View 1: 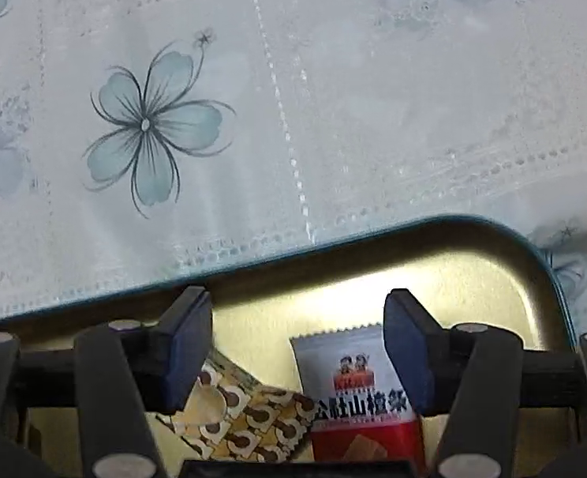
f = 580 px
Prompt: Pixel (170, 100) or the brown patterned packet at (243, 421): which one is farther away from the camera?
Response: Of pixel (170, 100) and the brown patterned packet at (243, 421), the one sitting further away is pixel (170, 100).

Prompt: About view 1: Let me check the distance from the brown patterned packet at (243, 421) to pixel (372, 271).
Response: The brown patterned packet at (243, 421) and pixel (372, 271) sit about 7 centimetres from each other.

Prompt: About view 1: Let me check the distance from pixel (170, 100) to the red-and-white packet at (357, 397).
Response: As the crow flies, pixel (170, 100) to the red-and-white packet at (357, 397) is 16 centimetres.

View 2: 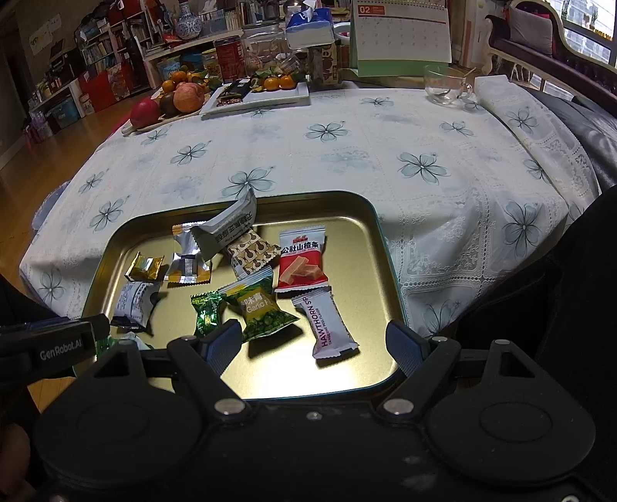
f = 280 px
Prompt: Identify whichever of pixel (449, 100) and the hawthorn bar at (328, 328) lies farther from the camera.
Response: Comparing pixel (449, 100) with the hawthorn bar at (328, 328), the object at greater depth is pixel (449, 100).

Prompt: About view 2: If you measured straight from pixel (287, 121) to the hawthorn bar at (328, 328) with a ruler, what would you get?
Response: The estimated distance from the hawthorn bar at (328, 328) to pixel (287, 121) is 43 centimetres.

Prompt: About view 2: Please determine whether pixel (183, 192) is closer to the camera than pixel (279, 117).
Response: yes

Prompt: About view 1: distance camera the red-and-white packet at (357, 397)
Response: The estimated depth of the red-and-white packet at (357, 397) from the camera is 21 centimetres.

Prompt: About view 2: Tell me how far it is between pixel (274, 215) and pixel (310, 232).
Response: Pixel (310, 232) lies at a distance from pixel (274, 215) of about 5 centimetres.

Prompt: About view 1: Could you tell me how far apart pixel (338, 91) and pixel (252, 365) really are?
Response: As the crow flies, pixel (338, 91) to pixel (252, 365) is 12 centimetres.

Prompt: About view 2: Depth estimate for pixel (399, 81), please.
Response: The distance from the camera to pixel (399, 81) is 60 centimetres.

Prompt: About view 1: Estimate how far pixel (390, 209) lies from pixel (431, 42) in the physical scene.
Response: The 3D distance between pixel (431, 42) and pixel (390, 209) comes to 7 centimetres.

